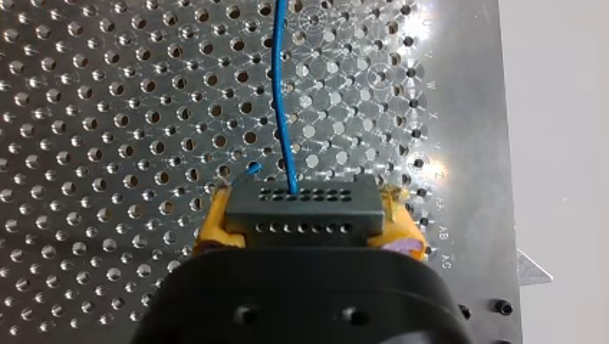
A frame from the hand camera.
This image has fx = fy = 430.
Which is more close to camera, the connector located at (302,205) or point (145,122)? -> The connector located at (302,205)
